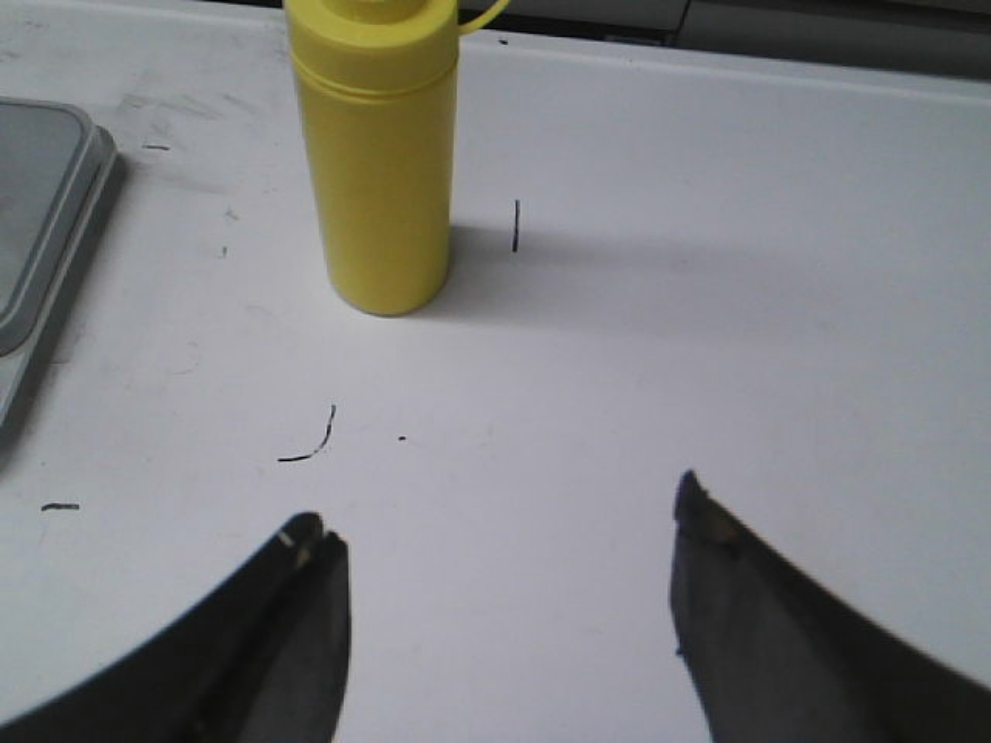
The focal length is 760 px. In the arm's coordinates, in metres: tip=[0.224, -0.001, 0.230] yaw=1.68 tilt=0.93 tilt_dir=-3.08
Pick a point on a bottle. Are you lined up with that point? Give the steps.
Bottle: at (373, 61)
Spot straight below the gripper: (478, 739)
Offset right in the picture ≈ -0.038 m
Offset up in the picture ≈ 0.187 m
Picture right, in the arm's axes = (cos(yaw), sin(yaw)) = (cos(1.68), sin(1.68)) = (-0.109, 0.994)
Picture up, in the arm's axes = (-sin(yaw), cos(yaw)) = (-0.994, -0.109)
Move = offset right × picture right + offset up × picture up = -0.038 × (-0.109, 0.994) + 0.187 × (-0.994, -0.109) = (-0.182, -0.058) m
Goal = tip + move = (0.224, -0.001) + (-0.182, -0.058) = (0.042, -0.059) m
Distance to move = √((-0.182)² + (-0.058)²) = 0.191 m
Lined up (within 0.02 m)? 0.191 ≥ 0.02, so no
